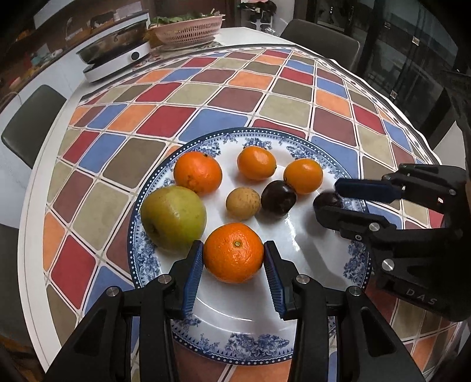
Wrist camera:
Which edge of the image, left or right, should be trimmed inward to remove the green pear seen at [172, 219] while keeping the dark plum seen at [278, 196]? left
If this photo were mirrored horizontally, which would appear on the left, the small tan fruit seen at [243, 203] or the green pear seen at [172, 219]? the small tan fruit
